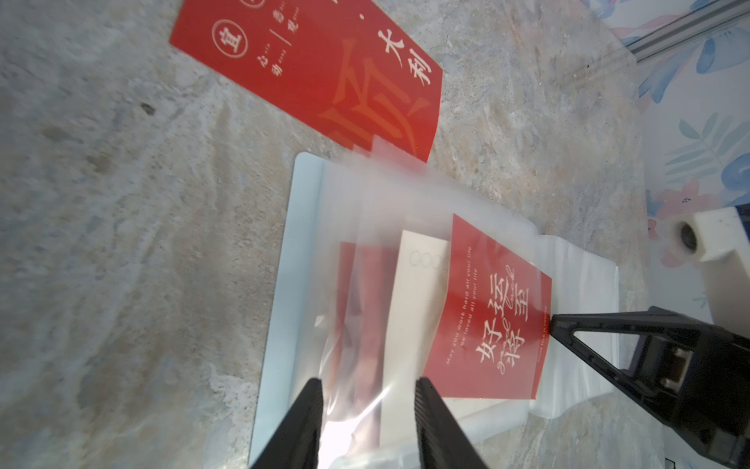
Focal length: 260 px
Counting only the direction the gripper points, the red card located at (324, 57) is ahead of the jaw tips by 4.1 inches.
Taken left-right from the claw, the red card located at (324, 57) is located 1.0 inches to the left.
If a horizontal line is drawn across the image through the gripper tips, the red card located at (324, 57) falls above it.
